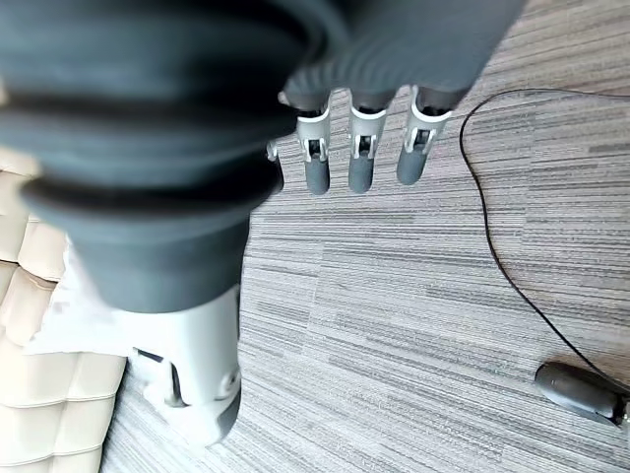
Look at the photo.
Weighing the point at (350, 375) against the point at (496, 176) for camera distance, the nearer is the point at (496, 176).
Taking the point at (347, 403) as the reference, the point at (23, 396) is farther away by 312 millimetres.
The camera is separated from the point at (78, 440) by 1157 millimetres.
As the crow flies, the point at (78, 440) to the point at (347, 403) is 1108 millimetres.
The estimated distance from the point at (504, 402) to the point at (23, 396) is 1385 millimetres.
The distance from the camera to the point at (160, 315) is 72 millimetres.
